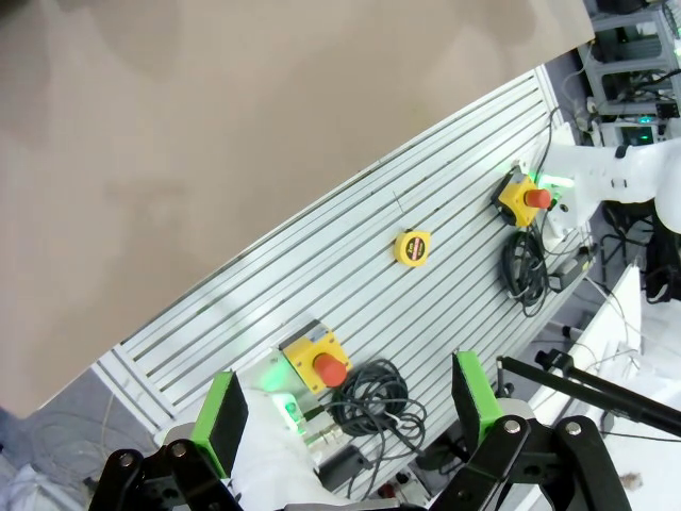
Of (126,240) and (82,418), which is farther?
(82,418)

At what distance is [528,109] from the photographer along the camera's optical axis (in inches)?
28.54

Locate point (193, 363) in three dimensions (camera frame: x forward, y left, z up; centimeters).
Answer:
(51.3, 21.5, -14.6)

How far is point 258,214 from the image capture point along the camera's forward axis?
15.04 inches

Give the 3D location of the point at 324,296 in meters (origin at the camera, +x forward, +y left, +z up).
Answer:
(0.590, 0.029, -0.054)

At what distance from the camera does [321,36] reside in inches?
14.76

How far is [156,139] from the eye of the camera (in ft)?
1.060

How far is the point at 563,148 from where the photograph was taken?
715mm

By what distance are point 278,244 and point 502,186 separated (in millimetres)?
467

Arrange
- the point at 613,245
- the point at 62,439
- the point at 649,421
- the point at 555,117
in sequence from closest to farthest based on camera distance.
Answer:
1. the point at 649,421
2. the point at 555,117
3. the point at 62,439
4. the point at 613,245

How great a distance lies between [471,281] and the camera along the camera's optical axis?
28.72 inches

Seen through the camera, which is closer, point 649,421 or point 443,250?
point 649,421

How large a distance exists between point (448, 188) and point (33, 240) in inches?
24.48

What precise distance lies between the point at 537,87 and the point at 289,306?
0.710 metres

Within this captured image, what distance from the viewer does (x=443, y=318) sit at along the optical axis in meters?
0.712

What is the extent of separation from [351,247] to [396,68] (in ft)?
0.910

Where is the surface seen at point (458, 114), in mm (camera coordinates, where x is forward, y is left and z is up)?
(644, -208, 265)

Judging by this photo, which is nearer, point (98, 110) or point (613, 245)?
point (98, 110)

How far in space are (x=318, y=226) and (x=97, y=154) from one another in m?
0.333

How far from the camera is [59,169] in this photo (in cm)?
28.3

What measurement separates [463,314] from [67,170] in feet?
2.274

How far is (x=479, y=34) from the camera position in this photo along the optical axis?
1.547 feet

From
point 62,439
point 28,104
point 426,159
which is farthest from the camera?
point 62,439
